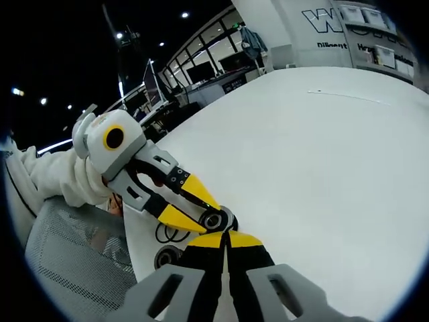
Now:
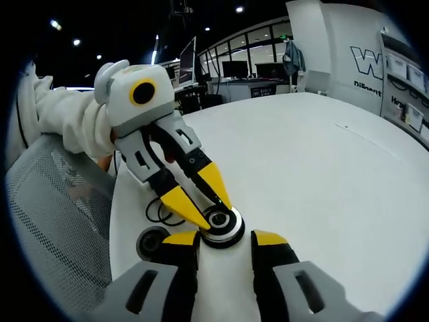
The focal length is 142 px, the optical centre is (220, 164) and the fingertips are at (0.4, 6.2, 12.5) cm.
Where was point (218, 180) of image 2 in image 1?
[201, 188]
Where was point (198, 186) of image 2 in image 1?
[188, 199]
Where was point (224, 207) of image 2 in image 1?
[214, 209]
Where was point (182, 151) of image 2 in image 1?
[164, 174]
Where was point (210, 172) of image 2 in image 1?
[191, 184]
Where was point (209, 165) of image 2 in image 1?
[189, 178]
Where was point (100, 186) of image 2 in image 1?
[112, 227]
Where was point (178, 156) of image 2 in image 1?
[162, 179]
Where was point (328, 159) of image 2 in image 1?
[306, 130]
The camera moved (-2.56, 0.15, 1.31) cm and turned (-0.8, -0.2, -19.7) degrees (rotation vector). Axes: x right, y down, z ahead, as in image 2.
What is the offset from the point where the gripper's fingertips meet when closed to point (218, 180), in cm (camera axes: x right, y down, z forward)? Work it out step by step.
Match in image 1: (201, 188)
Lens distortion: small
Without the rotation = (201, 188) rotated by (0.8, 0.2, 19.7) degrees = (195, 178)
Shift in x = 195 - 218 = -23 px
Pixels from centre = 195 - 220 = -25 px
Depth = (focal length × move right - pixels from centre × move ahead) / shift = (142 × (-2.56) - (-25) × 1.31) / (-23) = (-363.52 - (-32.75)) / (-23) = -330.77 / (-23) = 14.4 cm
Right of the camera = (x - centre x) × depth / focal length = (218 - 220) × 14.4 / 142 = -0.2 cm
Down from the camera = (y - centre y) × depth / focal length = (180 - 164) × 14.4 / 142 = 1.6 cm
Offset = (right, down, depth) - fingertips = (-0.2, 1.6, 14.4) - (0.4, 6.2, 12.5) = (-0.6, -4.6, 1.9) cm
Is that point where the fingertips would close? no
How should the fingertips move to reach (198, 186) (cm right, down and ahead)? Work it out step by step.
Match in image 1: (188, 199)
Lens distortion: too large to triangulate
Depth ≈ 14.3 cm
Right of the camera = (x - centre x) × depth / focal length = (198 - 220) × 14.3 / 142 = -2.2 cm
Down from the camera = (y - centre y) × depth / focal length = (186 - 164) × 14.3 / 142 = 2.2 cm
Offset = (right, down, depth) - fingertips = (-2.2, 2.2, 14.3) - (0.4, 6.2, 12.5) = (-2.6, -4.0, 1.8) cm
Is that point where the fingertips would close? no
